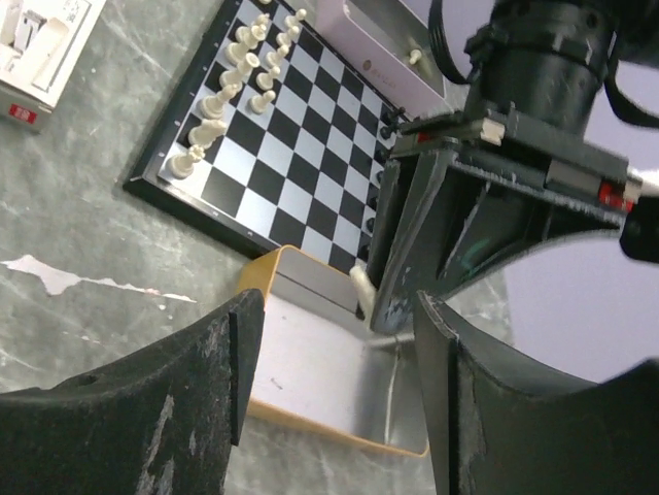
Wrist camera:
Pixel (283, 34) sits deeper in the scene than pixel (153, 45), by 7.3 centimetres.
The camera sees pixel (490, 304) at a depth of 61.7 centimetres.
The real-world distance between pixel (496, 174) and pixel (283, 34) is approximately 33.7 centimetres.
